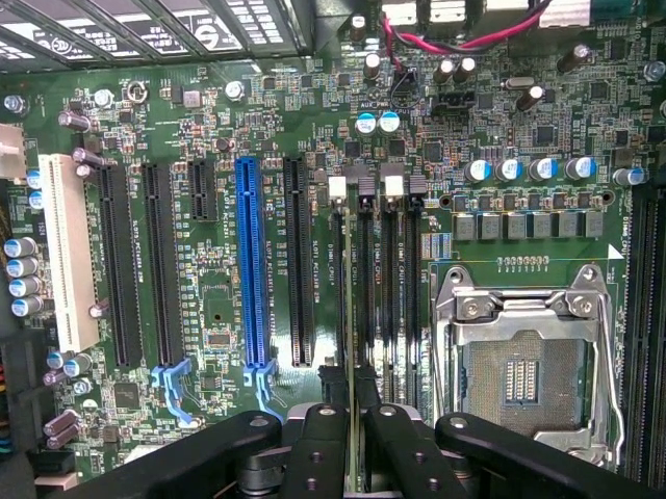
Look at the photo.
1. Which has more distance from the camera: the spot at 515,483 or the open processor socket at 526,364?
The farther one is the open processor socket at 526,364.
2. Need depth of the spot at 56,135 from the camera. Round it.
Maybe 18 cm.
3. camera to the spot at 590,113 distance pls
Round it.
The spot at 590,113 sits about 17 cm away.
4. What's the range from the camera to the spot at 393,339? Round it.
About 18 cm.
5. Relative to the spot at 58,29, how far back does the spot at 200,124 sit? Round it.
By about 3 cm.
